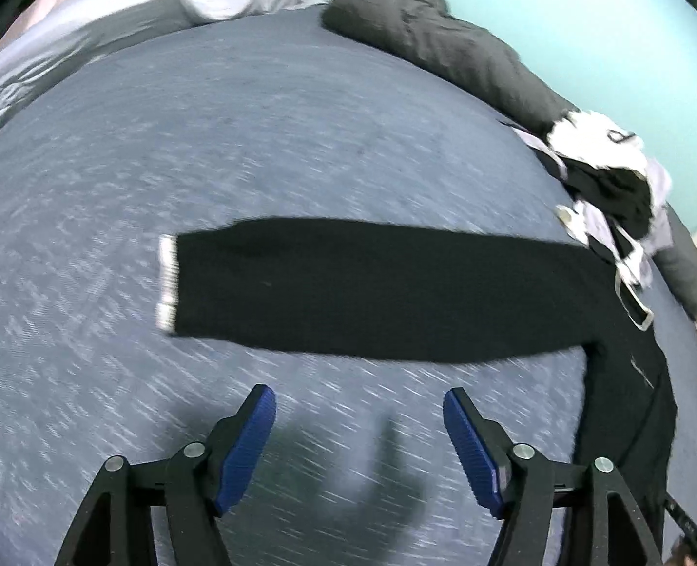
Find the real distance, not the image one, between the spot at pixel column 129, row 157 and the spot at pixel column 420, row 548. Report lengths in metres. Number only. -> 0.37
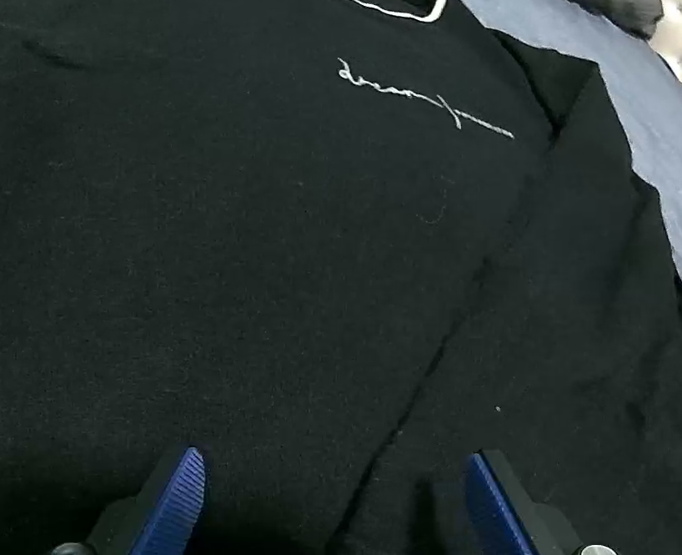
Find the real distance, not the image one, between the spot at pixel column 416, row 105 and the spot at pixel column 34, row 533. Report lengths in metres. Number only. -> 0.26
